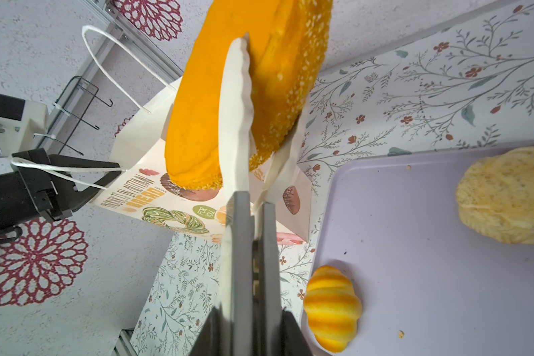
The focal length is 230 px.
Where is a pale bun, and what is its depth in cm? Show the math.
Location: (517, 195)
Opposite edges: (515, 149), (515, 243)
Size in the image = 243 − 149 = 94 px
Actual size ≈ 8.2 cm
Depth = focal length × actual size / size in the image = 230 × 8.2 / 94 = 20.1 cm
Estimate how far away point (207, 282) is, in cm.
49.6
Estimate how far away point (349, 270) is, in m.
0.307
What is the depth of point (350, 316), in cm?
26.0
